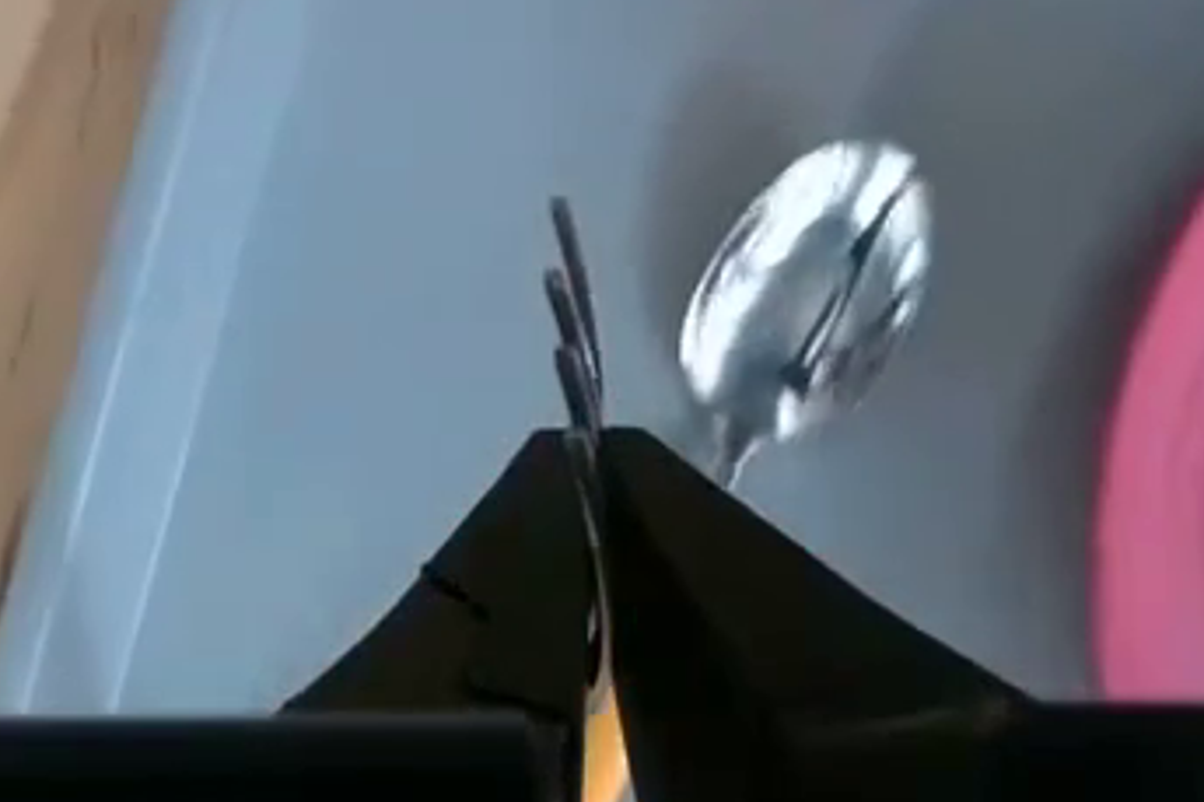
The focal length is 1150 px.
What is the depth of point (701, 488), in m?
0.092
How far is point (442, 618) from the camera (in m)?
0.068
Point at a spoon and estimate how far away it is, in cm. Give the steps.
Location: (813, 278)
Endpoints: (710, 427), (912, 158)
Span in the image = sqrt((912 - 710)^2 + (427 - 158)^2) = 336 px
Actual span ≈ 6.9 cm
Depth = focal length * actual span / span in the image = 1150 * 6.9 / 336 = 23.6 cm
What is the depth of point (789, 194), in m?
0.233
